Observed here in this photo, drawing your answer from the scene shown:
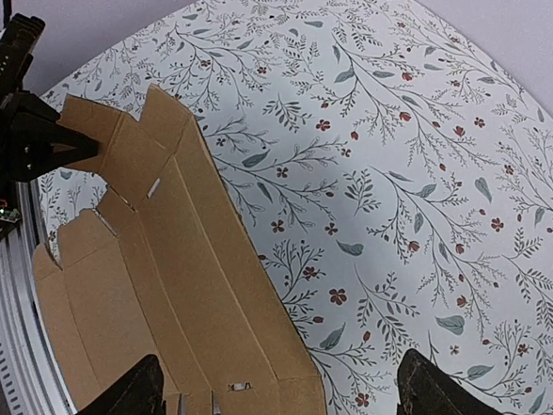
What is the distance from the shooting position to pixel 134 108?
419mm

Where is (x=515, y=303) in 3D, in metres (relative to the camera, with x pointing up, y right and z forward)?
(-0.103, 0.257, 0.267)

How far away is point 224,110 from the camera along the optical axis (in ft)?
1.302

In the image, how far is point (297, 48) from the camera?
431 millimetres

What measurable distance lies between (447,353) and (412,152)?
0.732 feet

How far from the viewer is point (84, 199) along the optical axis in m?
0.370

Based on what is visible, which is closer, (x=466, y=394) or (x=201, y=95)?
(x=466, y=394)

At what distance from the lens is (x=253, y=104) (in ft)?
1.298

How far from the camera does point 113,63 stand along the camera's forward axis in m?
0.474

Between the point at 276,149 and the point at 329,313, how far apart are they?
0.626 feet

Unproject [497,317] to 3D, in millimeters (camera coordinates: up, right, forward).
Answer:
(-115, 229, 266)

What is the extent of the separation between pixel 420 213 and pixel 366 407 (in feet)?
0.671

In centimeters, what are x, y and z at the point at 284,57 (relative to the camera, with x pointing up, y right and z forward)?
(21.4, 1.1, 42.5)

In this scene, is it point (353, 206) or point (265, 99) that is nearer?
point (353, 206)

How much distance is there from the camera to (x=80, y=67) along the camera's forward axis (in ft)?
1.687

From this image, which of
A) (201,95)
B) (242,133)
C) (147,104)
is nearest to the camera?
(147,104)

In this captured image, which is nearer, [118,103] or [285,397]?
[285,397]

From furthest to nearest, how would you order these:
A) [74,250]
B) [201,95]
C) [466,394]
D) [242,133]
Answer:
1. [201,95]
2. [242,133]
3. [74,250]
4. [466,394]

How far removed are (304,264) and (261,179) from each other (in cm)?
10.6

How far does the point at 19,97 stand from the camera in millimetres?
190

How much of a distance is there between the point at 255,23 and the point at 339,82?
7.52 inches

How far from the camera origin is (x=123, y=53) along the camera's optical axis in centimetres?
48.1

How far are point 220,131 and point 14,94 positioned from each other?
242 millimetres
